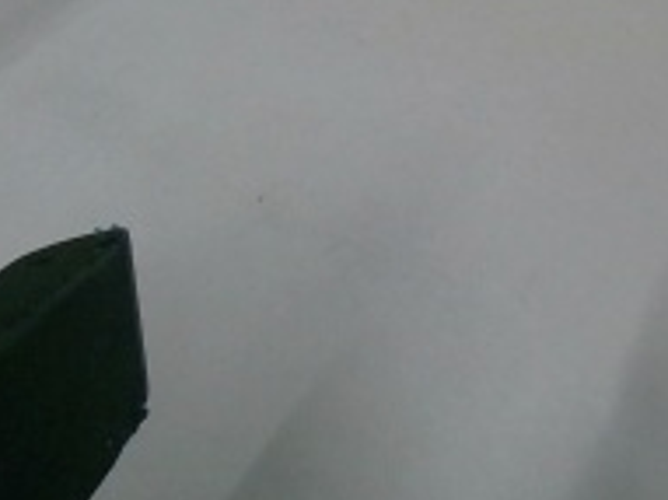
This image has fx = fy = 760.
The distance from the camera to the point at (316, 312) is 13.9 centimetres.
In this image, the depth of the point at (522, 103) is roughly 17.0 centimetres.
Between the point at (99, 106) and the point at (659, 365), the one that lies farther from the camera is the point at (99, 106).
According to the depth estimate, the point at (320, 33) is 18.2 centimetres from the camera.
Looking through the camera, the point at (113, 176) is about 15.7 centimetres away.
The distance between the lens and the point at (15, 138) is 16.2 centimetres.
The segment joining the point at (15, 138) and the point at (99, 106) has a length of 1.7 centimetres.
